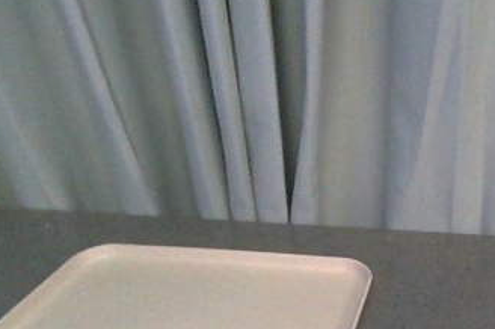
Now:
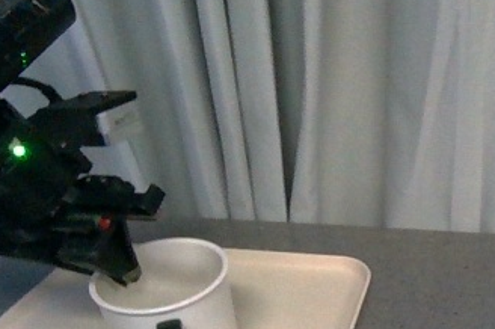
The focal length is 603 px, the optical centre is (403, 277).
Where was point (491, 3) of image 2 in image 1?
[492, 6]
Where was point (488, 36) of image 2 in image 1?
[489, 39]
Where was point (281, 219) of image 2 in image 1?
[282, 220]
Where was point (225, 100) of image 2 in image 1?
[227, 101]
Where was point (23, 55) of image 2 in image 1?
moved
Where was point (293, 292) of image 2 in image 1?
[294, 293]
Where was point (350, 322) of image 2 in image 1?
[351, 323]
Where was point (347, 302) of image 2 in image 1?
[348, 303]
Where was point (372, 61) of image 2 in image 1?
[373, 62]
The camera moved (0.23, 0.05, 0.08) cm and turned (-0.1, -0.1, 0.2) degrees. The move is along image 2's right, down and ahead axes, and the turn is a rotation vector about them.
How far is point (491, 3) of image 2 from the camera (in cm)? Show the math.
Same point in image 1: (492, 6)
Lens distortion: small
Without the rotation = (492, 6) rotated by (0.1, 0.1, -0.2) degrees = (492, 4)
Disparity in x = 492 - 491 = 1 px, too small to triangulate
Estimated depth ≈ 51.6 cm
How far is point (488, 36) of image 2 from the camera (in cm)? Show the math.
Same point in image 1: (489, 39)
Lens distortion: small
Without the rotation = (489, 39) rotated by (0.1, 0.1, -0.2) degrees = (489, 37)
Disparity in x = 489 - 488 = 1 px, too small to triangulate
Estimated depth ≈ 53.2 cm
